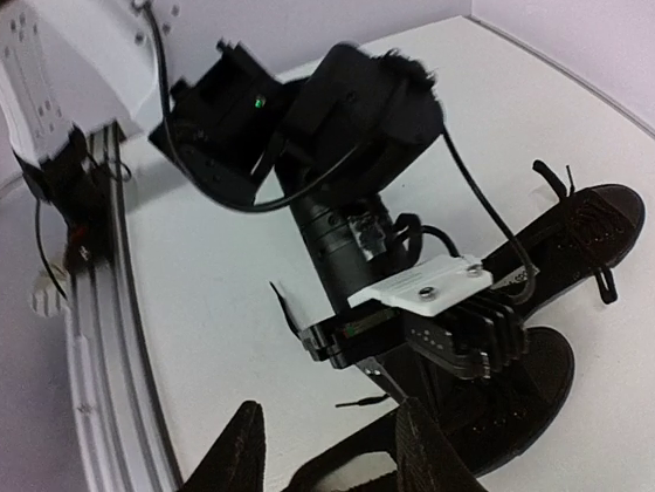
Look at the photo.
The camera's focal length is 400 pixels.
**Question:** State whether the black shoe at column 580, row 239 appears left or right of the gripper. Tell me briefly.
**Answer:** My answer: right.

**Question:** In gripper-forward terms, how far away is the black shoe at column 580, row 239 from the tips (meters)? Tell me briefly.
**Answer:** Approx. 0.200m.

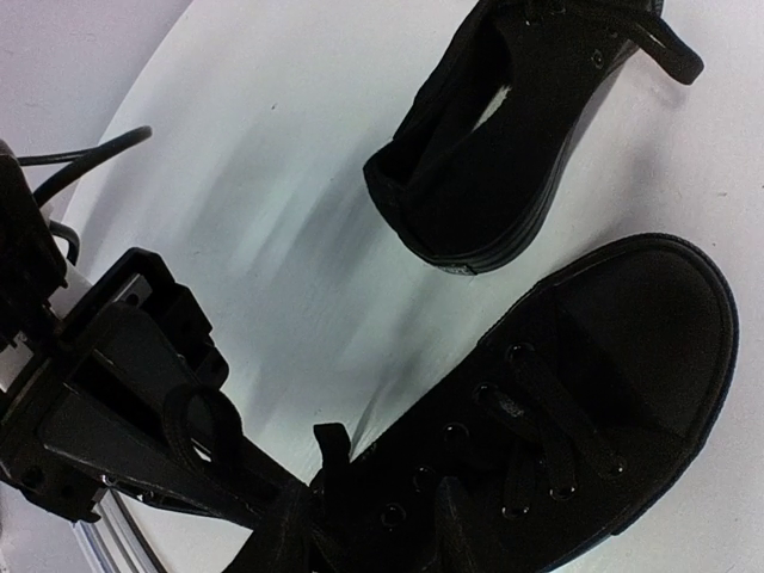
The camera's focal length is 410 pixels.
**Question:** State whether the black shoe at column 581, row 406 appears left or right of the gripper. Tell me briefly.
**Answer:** My answer: right.

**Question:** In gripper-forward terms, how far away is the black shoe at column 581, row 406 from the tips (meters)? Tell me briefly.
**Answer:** Approx. 0.018m.

